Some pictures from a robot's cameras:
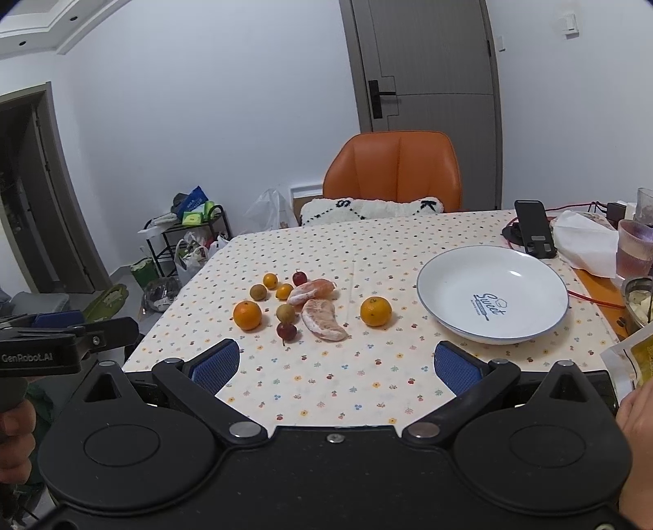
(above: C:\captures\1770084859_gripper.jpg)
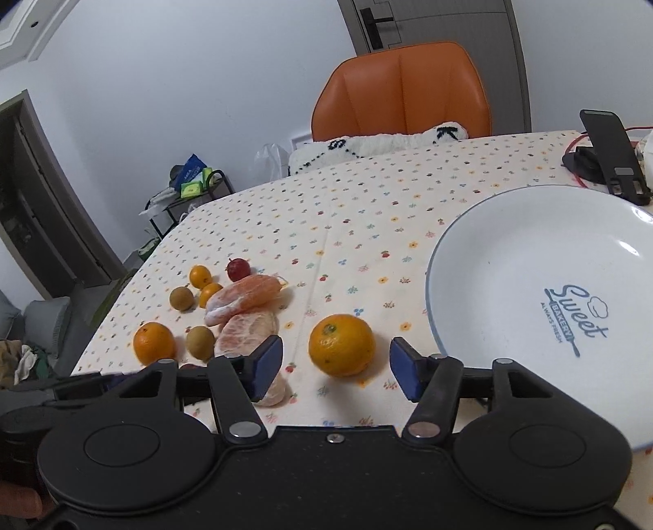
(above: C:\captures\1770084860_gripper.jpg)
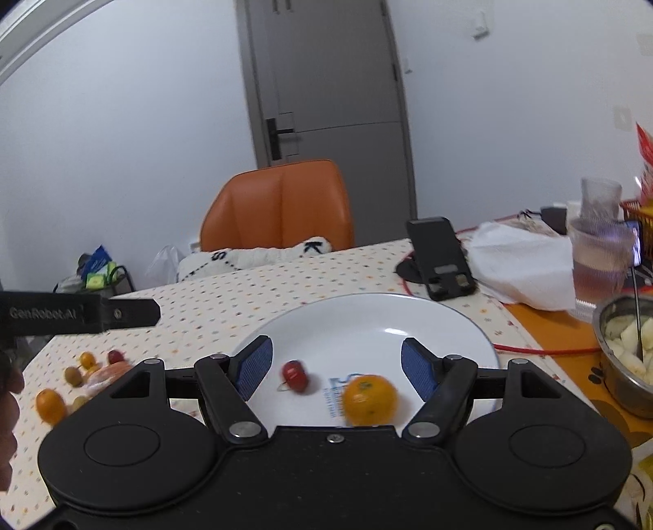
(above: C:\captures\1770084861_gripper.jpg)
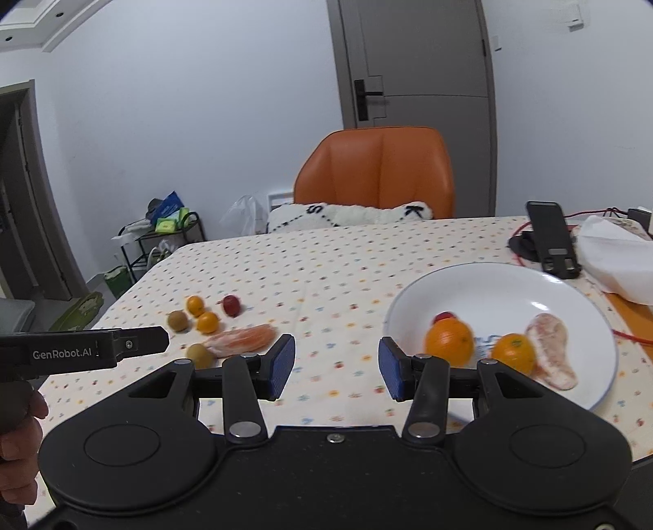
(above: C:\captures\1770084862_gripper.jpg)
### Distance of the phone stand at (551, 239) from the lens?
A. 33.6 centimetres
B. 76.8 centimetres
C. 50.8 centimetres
A

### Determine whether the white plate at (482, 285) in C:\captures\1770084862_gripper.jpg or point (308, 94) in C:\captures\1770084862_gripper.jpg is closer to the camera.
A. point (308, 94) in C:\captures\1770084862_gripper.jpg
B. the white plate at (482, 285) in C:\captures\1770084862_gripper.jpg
B

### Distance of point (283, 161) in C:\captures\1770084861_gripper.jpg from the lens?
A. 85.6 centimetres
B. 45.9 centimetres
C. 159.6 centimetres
C

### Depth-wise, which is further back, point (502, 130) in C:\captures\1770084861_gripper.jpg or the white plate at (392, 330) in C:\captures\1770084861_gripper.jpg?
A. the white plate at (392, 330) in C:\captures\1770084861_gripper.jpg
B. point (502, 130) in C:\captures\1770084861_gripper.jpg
B

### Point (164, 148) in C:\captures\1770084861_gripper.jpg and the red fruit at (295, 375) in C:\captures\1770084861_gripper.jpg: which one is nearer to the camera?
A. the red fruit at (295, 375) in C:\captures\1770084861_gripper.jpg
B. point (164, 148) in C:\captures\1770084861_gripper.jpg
A

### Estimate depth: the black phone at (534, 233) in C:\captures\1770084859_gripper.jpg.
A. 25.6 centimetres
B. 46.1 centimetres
B

